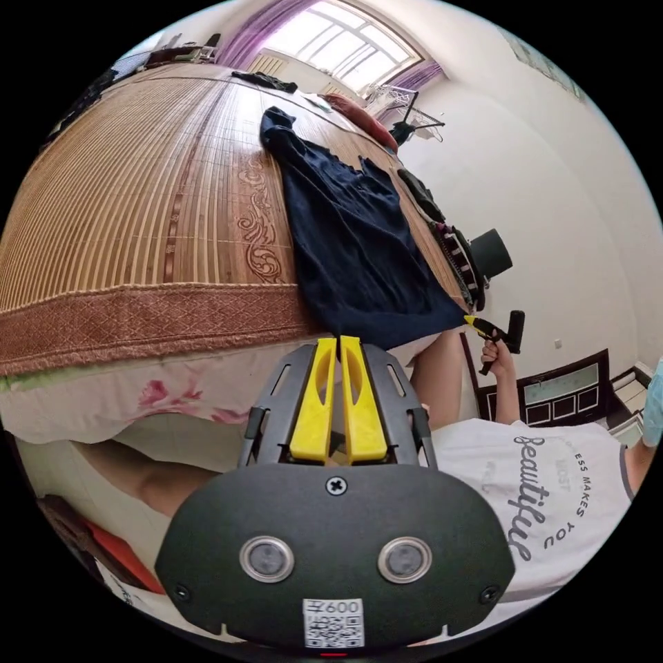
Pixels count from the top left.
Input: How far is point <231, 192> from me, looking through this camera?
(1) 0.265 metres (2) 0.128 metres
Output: 1
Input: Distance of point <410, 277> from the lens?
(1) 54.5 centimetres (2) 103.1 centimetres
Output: 1
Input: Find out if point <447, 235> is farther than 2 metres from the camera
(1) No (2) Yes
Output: 1
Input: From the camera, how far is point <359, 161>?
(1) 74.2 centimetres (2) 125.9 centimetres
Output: 1
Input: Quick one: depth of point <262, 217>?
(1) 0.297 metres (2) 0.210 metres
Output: 1
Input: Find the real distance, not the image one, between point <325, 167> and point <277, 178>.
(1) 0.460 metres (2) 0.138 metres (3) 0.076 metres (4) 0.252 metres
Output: 4
